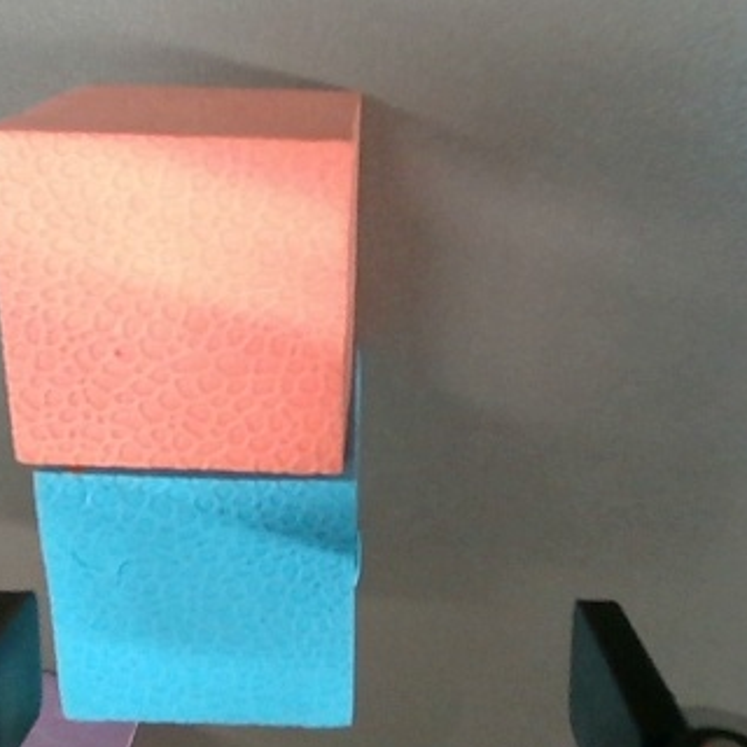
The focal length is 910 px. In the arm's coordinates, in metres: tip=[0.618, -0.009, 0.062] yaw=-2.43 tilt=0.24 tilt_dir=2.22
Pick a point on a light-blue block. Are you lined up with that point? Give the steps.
Light-blue block: pixel (204, 587)
Spot straight below the gripper: (310, 615)
Gap right in the picture ≈ -0.020 m
Gap up in the picture ≈ 0.007 m
Picture right, in the arm's axes = (cos(yaw), sin(yaw)) = (cos(-2.43), sin(-2.43)) = (-0.757, -0.653)
Picture up, in the arm's axes = (-sin(yaw), cos(yaw)) = (0.653, -0.757)
Move = gap right × picture right + gap up × picture up = -0.020 × (-0.757, -0.653) + 0.007 × (0.653, -0.757) = (0.020, 0.008) m
New position = tip + move = (0.618, -0.009) + (0.020, 0.008) = (0.638, -0.001) m
Distance to move = √(0.020² + 0.008²) = 0.022 m
Lined up (within 0.02 m)? 0.022 ≥ 0.02, so no
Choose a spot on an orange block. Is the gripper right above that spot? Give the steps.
Orange block: pixel (173, 225)
Spot straight below the gripper: (310, 615)
Gap right in the picture ≈ -0.019 m
Gap up in the picture ≈ 0.077 m
Picture right, in the arm's axes = (cos(yaw), sin(yaw)) = (cos(-2.43), sin(-2.43)) = (-0.757, -0.653)
Picture up, in the arm's axes = (-sin(yaw), cos(yaw)) = (0.653, -0.757)
Move = gap right × picture right + gap up × picture up = -0.019 × (-0.757, -0.653) + 0.077 × (0.653, -0.757) = (0.065, -0.046) m
New position = tip + move = (0.618, -0.009) + (0.065, -0.046) = (0.683, -0.055) m
Distance to move = √(0.065² + (-0.046)²) = 0.080 m
Lined up (within 0.02 m)? 0.080 ≥ 0.02, so no
